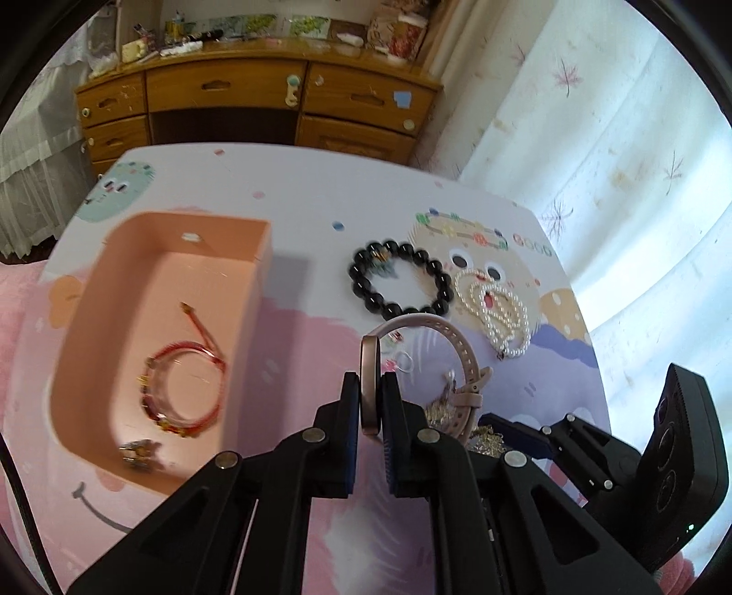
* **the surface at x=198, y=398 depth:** 15.4 cm
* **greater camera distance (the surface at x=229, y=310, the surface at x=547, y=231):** the surface at x=547, y=231
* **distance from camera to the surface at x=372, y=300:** 21.5 cm
